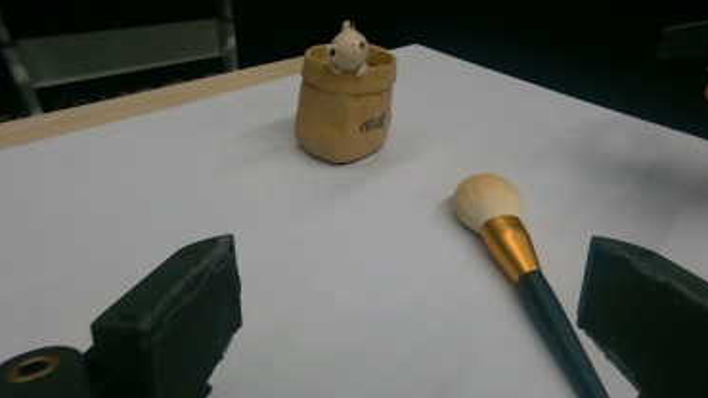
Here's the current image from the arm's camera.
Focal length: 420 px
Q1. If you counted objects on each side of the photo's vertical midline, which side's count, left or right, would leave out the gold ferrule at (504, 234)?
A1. left

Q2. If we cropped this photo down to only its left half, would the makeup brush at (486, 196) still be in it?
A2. no

